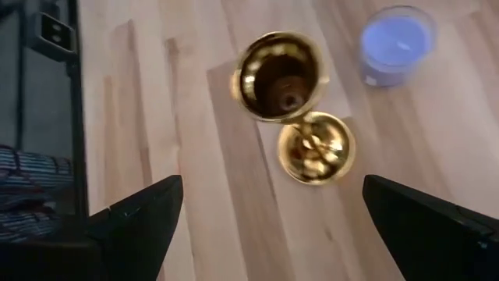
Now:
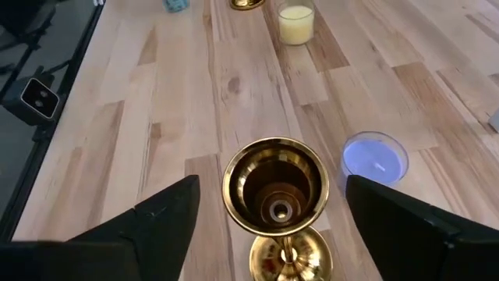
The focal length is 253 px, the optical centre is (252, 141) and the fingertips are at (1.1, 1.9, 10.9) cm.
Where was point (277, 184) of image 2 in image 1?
[284, 78]
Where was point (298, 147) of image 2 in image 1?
[293, 38]
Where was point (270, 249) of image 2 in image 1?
[295, 139]
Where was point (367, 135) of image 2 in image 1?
[390, 11]
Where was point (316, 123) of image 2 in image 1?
[336, 6]
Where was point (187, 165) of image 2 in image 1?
[209, 76]
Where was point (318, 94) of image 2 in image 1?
out of view
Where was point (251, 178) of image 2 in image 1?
[260, 77]
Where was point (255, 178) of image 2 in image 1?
[264, 76]
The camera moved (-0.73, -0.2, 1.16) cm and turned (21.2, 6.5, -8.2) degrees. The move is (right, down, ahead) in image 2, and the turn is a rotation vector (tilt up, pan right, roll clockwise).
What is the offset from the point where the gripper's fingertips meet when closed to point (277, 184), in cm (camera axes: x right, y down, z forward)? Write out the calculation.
Same point in image 1: (284, 78)
Lens distortion: small
Without the rotation = (284, 78) rotated by (-21.2, -6.5, 8.2) degrees = (256, 176)
Parallax in x = 256 - 277 = -21 px
Pixels from centre = 256 - 252 = 4 px
Depth = (focal length * move right - pixels from centre * move ahead) / parallax = (253 * (-0.73) - 4 * 1.16) / (-21) = (-184.69 - 4.64) / (-21) = -189.33 / (-21) = 9.0 cm
Right of the camera = (x - centre x) * depth / focal length = (277 - 252) * 9.0 / 253 = 0.9 cm
Down from the camera = (y - centre y) * depth / focal length = (184 - 141) * 9.0 / 253 = 1.5 cm
From the fingertips = (right, down, depth) - fingertips = (0.9, 1.5, 9.0) - (1.1, 1.9, 10.9) = (-0.2, -0.4, -1.9) cm
Between the fingers? yes
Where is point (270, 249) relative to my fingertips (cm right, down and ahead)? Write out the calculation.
Same point in image 1: (295, 139)
Lens distortion: small
Without the rotation = (295, 139) rotated by (-21.2, -6.5, 8.2) degrees = (261, 241)
Parallax in x = 261 - 270 = -9 px, too small to triangulate
Estimated depth ≈ 21.2 cm
Right of the camera = (x - centre x) * depth / focal length = (270 - 252) * 21.2 / 253 = 1.5 cm
Down from the camera = (y - centre y) * depth / focal length = (249 - 141) * 21.2 / 253 = 9.0 cm
From the fingertips = (right, down, depth) - fingertips = (1.5, 9.0, 21.2) - (1.1, 1.9, 10.9) = (0.4, 7.1, 10.3) cm
Between the fingers? no
